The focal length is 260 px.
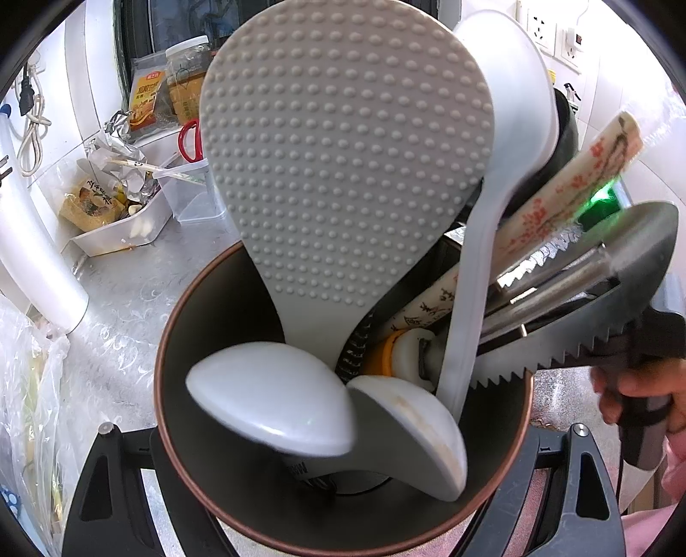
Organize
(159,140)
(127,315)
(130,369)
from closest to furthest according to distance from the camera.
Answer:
1. (130,369)
2. (127,315)
3. (159,140)

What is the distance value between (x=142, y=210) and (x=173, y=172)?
0.067m

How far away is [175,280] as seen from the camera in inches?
9.94

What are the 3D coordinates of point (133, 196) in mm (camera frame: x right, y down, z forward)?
(-321, -149, 289)

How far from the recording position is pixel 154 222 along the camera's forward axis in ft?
0.969

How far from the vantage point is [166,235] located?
311 millimetres

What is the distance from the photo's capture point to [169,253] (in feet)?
0.932

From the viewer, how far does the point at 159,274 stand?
0.856ft

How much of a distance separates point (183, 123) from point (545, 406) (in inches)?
22.86

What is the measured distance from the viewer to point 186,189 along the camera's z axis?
0.283 meters

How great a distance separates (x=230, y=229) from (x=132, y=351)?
0.191 m

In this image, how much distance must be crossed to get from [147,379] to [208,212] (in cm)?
23.4

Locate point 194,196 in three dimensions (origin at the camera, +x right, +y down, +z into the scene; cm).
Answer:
(-19.7, -12.9, 29.4)

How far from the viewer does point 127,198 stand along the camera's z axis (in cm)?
29.1

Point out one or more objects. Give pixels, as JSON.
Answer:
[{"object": "white ladle", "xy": [506, 129]}, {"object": "dimpled grey rice paddle", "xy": [343, 172]}, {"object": "red utensil holder", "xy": [202, 471]}, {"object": "white roll", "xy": [39, 257]}]

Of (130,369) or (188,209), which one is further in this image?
(188,209)

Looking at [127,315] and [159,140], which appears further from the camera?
[159,140]

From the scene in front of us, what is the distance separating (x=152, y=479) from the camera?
123 mm
